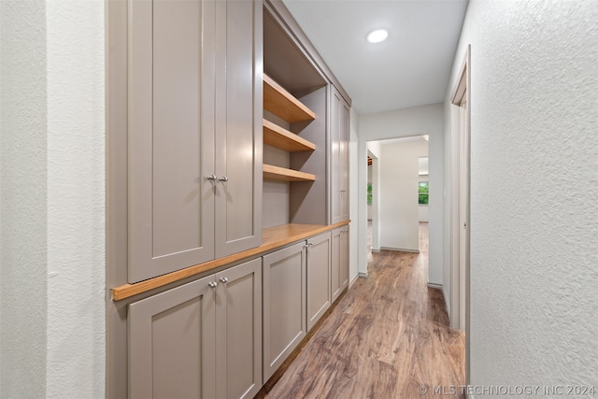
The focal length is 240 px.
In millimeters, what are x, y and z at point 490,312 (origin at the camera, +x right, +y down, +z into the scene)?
(812, 480, 1028)

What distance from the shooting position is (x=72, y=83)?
2.30ft

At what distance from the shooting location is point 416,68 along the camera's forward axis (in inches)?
93.0

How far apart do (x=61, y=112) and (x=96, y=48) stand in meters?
0.23

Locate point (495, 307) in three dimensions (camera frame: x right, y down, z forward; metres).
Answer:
(0.78, 0.43, 0.95)

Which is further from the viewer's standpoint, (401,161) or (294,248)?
(401,161)

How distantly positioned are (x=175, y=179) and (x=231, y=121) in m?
0.43

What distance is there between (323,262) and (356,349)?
2.39ft

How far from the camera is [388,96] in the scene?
10.0ft

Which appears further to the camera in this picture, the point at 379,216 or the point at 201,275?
the point at 379,216

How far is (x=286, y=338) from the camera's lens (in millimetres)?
1672

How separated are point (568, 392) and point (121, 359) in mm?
1147

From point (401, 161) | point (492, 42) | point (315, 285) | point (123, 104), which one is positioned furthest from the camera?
point (401, 161)

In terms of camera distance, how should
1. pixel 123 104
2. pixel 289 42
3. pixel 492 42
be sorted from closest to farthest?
pixel 123 104 → pixel 492 42 → pixel 289 42

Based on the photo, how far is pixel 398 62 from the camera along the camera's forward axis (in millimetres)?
2254

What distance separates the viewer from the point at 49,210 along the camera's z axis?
67cm

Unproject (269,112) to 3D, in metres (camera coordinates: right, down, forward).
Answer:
(-0.27, -0.80, 2.23)

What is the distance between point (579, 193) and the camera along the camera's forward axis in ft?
1.52

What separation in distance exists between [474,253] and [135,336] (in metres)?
1.61

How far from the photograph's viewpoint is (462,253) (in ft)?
7.12

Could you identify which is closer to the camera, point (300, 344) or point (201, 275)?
point (201, 275)

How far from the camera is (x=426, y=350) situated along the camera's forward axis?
1876 millimetres

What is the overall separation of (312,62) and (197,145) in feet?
4.85
